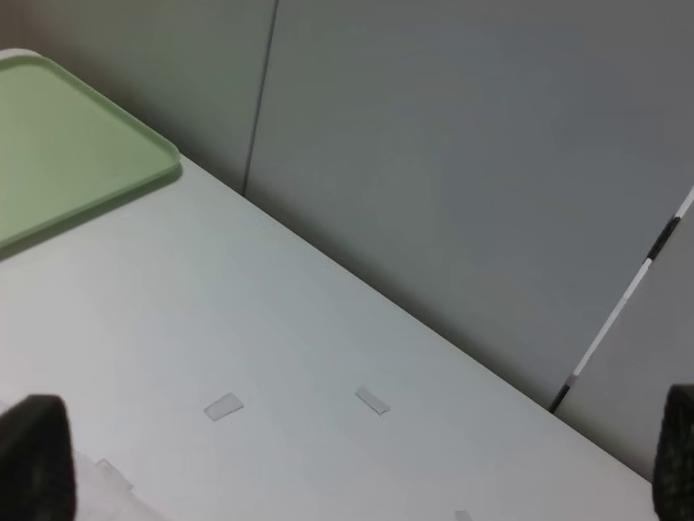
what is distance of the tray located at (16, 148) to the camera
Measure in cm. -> About 71.3 cm.
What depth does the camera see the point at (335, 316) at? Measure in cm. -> 69.7 cm or so.
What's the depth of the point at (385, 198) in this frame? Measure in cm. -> I'd estimate 70.3 cm.
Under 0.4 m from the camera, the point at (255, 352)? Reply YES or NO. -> NO
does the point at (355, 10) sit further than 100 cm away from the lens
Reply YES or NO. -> NO
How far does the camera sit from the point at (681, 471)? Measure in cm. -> 11.5 cm, roughly.
